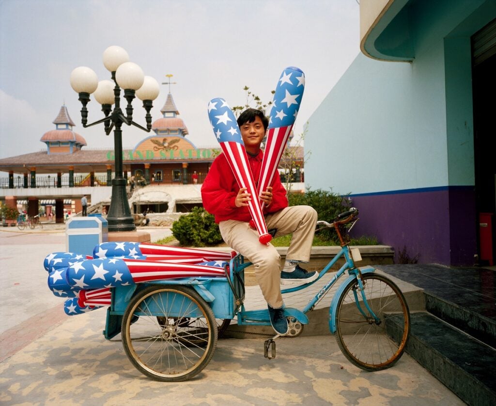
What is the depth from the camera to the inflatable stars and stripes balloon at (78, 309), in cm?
336.1
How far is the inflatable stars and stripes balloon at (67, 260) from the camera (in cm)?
326.6
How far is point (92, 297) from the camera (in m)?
3.16
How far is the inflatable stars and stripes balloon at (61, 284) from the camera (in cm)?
297.3
